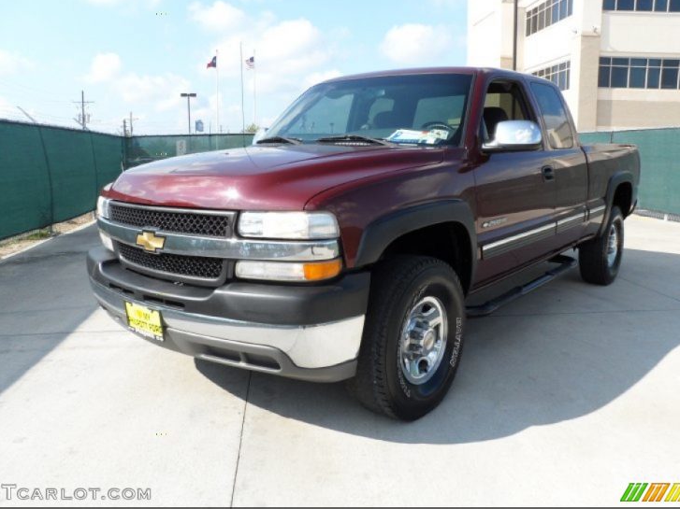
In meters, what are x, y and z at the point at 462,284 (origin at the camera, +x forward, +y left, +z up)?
(3.55, -0.77, -0.19)

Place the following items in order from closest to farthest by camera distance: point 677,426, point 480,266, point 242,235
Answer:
point 242,235 → point 677,426 → point 480,266

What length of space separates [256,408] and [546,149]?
288 cm

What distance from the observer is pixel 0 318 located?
4900mm

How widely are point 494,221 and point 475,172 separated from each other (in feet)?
1.28

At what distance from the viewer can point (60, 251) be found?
8156mm

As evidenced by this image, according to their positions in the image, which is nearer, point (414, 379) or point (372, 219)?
point (372, 219)

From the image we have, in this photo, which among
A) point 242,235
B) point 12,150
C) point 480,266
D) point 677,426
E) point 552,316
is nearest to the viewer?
point 242,235

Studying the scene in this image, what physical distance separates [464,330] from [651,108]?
3544 cm

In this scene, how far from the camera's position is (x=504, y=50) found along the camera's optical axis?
3874 centimetres

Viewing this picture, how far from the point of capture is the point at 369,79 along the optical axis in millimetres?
4141

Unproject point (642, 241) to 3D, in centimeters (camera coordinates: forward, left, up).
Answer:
(883, -473, 21)

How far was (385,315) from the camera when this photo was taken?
2714 mm

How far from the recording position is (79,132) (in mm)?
11755

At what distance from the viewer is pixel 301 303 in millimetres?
2403

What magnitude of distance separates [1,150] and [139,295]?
6760 mm

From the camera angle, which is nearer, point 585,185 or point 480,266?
point 480,266

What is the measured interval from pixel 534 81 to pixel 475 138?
1.46 metres

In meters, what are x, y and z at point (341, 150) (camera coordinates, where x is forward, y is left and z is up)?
(3.09, -0.01, 0.57)

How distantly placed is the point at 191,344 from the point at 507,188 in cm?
223

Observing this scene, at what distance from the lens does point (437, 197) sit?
3038 mm

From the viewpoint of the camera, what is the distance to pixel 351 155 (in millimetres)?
2946

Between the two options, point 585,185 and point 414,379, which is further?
point 585,185
